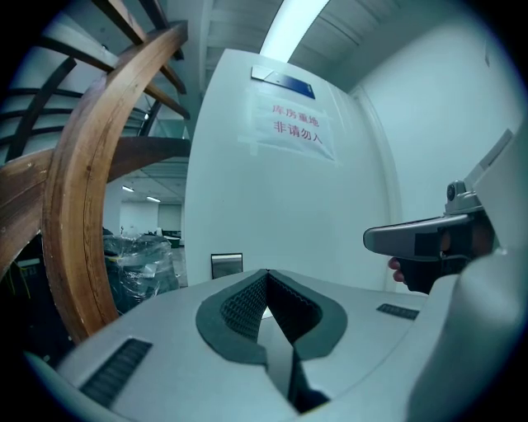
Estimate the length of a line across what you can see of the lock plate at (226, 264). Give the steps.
Actual size ≈ 6.6 cm
Edges: (211, 266), (242, 264)
Size in the image = √((242 - 211)² + (266 - 264)²) = 31 px
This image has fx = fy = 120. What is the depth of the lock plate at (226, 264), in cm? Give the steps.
Distance from the camera = focal length · actual size / size in the image = 120 · 6.6 / 31 = 25.5 cm
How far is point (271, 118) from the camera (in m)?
0.325
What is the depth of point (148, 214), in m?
2.671
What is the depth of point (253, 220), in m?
0.282
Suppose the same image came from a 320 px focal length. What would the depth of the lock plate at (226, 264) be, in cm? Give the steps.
Distance from the camera = focal length · actual size / size in the image = 320 · 6.6 / 31 = 68.1 cm
